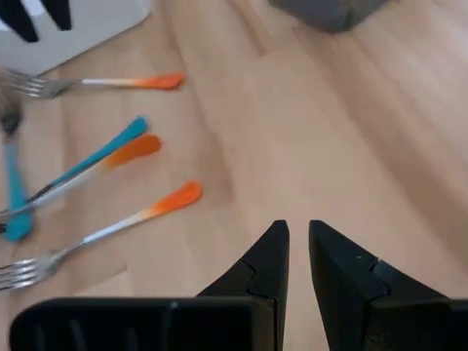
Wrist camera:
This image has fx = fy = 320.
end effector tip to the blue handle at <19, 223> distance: 26.5 cm.
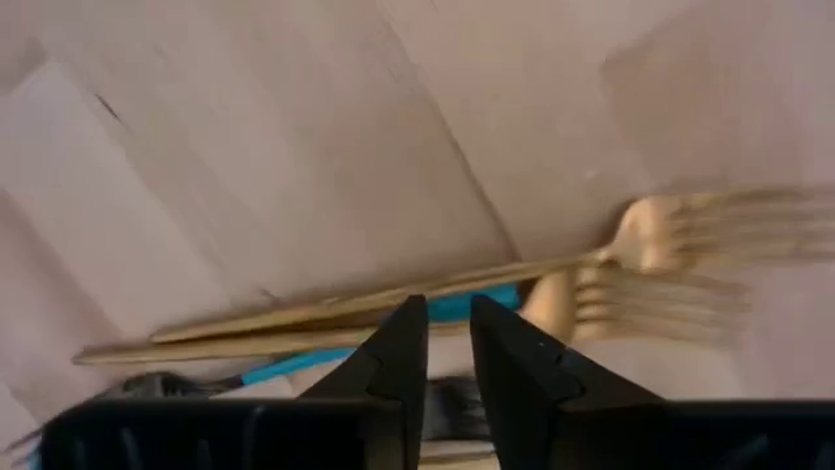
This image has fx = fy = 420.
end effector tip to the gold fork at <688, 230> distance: 8.0 cm.
